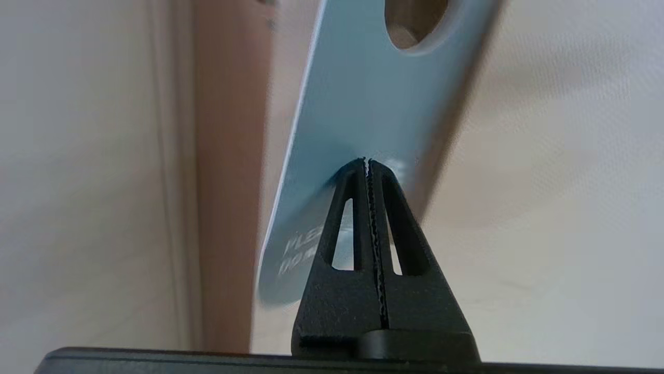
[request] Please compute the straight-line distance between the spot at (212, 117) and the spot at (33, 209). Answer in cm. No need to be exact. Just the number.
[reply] 26
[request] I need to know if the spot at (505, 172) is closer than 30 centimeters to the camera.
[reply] Yes
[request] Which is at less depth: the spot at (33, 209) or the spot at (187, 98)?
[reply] spot at (33, 209)
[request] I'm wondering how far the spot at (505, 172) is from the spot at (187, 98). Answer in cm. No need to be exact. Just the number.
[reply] 50
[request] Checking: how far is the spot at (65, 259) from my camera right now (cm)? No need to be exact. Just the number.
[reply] 47
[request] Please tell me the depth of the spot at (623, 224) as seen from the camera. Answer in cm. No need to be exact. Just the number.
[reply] 15
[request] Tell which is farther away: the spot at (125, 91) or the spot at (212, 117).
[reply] spot at (212, 117)
